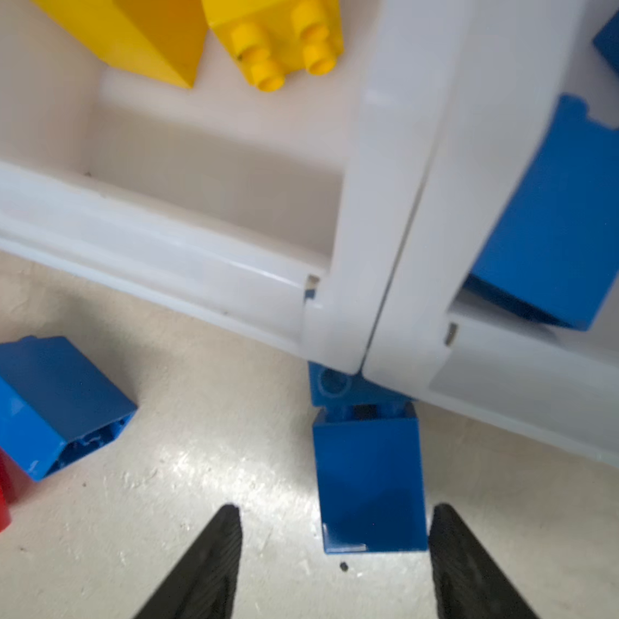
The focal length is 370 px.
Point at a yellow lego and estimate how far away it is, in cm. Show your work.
Pixel: (278, 37)
Opposite edges: (223, 45), (342, 45)
Span in the image = 342 - 223 = 119 px
Actual span ≈ 3.4 cm
Distance from the camera = focal length × actual span / span in the image = 370 × 3.4 / 119 = 10.6 cm
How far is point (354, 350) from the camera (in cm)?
8.4
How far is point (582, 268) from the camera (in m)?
0.080
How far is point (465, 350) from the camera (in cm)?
7.7
